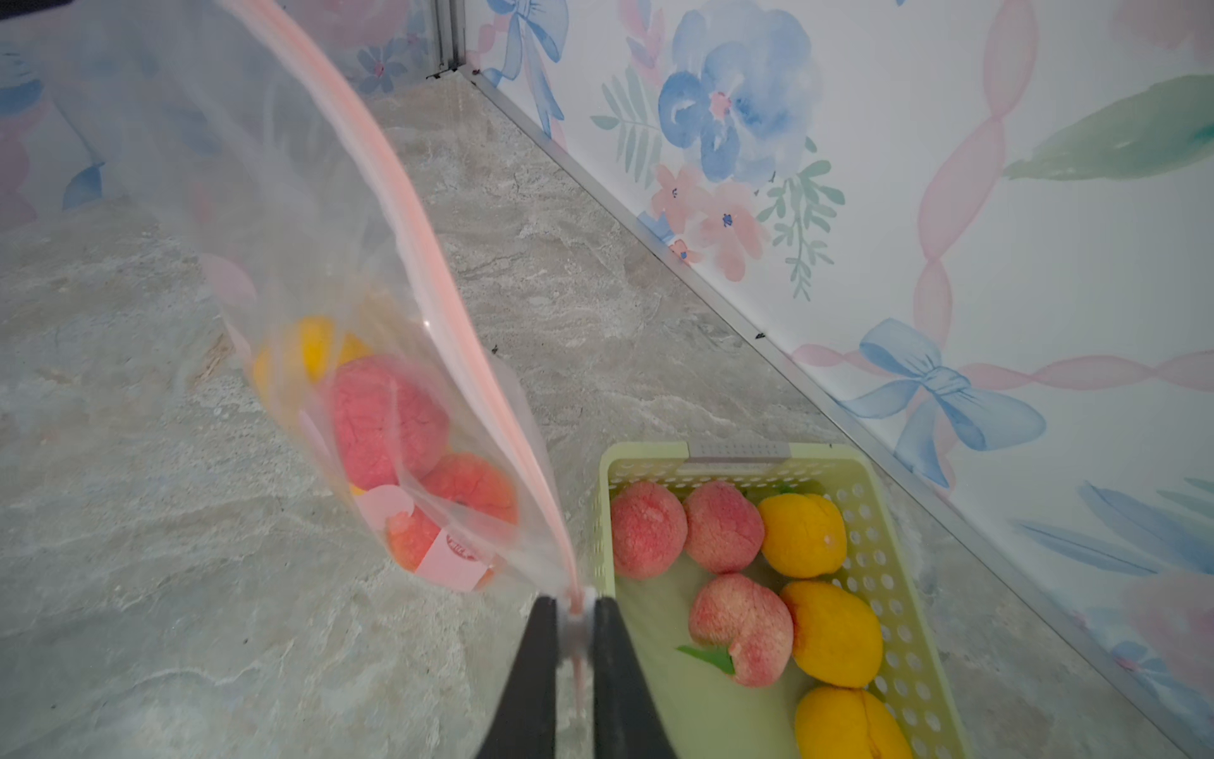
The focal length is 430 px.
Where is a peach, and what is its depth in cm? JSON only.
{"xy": [723, 546], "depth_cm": 31.4}
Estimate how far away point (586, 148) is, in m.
0.53
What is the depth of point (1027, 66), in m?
0.26
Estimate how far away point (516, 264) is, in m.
0.45
